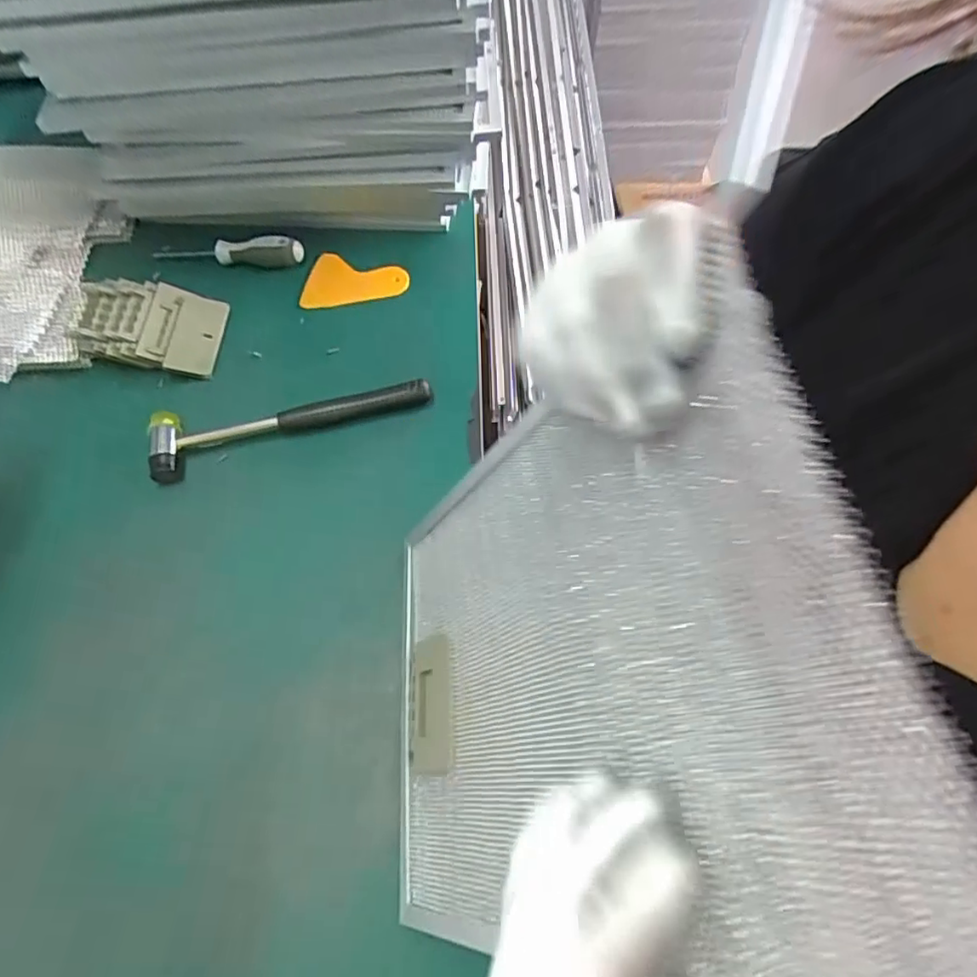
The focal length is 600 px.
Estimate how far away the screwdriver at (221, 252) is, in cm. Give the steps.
Edges: (154, 252), (305, 251)
True size across the view ≈ 15.4 cm
Size in the image = sqrt((305 - 154)^2 + (252 - 251)^2) = 151 px
Distance from the camera = focal length * true size / size in the image = 600 * 15.4 / 151 = 61.2 cm
